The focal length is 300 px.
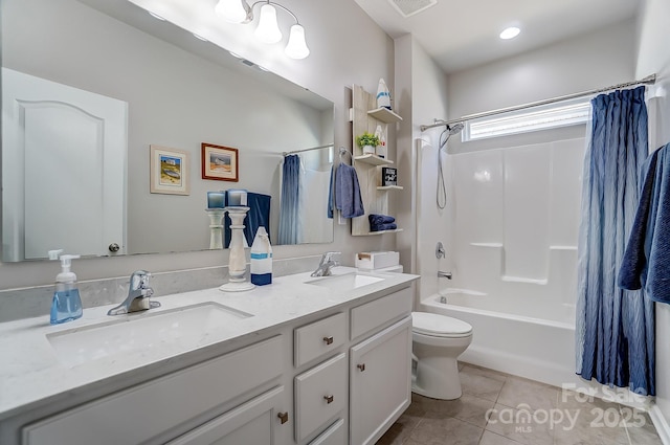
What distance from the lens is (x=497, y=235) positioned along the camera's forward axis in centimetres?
294

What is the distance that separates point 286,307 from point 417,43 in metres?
2.57

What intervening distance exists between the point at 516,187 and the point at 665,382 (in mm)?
1713

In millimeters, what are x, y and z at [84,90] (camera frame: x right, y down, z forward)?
(-814, -428, 989)

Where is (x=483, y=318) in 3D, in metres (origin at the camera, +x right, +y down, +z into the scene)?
(1.14, 0.74, 2.34)

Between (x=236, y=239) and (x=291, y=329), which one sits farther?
(x=236, y=239)

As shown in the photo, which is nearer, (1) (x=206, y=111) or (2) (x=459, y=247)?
(1) (x=206, y=111)

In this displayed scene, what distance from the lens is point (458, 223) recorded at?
3.15 m

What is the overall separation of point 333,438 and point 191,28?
5.62ft

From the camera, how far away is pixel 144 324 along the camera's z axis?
37.4 inches

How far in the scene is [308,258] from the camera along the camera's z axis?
1759 mm

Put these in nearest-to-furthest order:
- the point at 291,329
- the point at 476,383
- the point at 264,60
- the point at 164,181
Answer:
the point at 291,329 < the point at 164,181 < the point at 264,60 < the point at 476,383

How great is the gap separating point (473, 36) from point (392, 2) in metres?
0.88

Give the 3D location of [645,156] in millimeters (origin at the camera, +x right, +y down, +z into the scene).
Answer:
(1921, -408, 1885)

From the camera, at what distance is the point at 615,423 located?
1734mm

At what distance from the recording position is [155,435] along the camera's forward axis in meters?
0.65

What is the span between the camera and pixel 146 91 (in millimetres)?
1124

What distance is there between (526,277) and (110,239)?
3087mm

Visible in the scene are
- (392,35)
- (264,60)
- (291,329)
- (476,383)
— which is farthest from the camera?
(392,35)

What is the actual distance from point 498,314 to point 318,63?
2203mm

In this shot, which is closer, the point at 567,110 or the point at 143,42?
the point at 143,42

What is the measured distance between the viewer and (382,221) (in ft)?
7.19

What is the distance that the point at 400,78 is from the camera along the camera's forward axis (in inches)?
101
